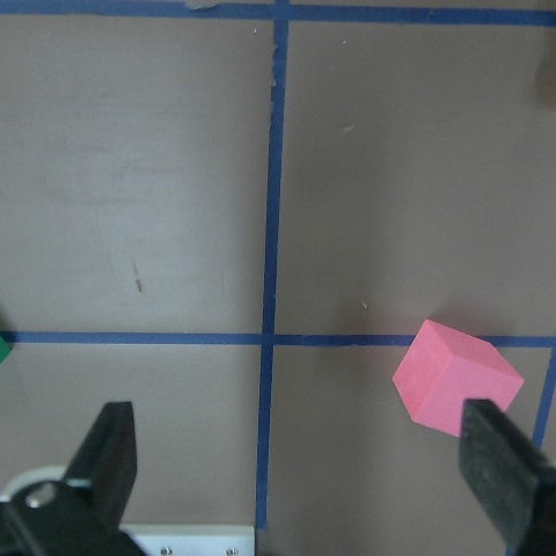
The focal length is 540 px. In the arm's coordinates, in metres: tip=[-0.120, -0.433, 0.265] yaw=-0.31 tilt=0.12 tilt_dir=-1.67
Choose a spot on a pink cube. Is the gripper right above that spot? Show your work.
Pink cube: pixel (450, 365)
Spot straight below the gripper: (271, 218)
Error right in the picture ≈ 0.122 m
Error up in the picture ≈ -0.095 m
Picture right, in the arm's axes = (cos(yaw), sin(yaw)) = (cos(-0.31), sin(-0.31)) = (0.952, -0.305)
Picture up, in the arm's axes = (-sin(yaw), cos(yaw)) = (0.305, 0.952)
Move = error right · picture right + error up · picture up = 0.122 · (0.952, -0.305) + (-0.095) · (0.305, 0.952) = (0.087, -0.128) m
New position = tip + move = (-0.120, -0.433) + (0.087, -0.128) = (-0.033, -0.561) m
Distance to move = √(0.087² + (-0.128)²) = 0.155 m
Lined up (within 0.02 m)? 0.155 ≥ 0.02, so no
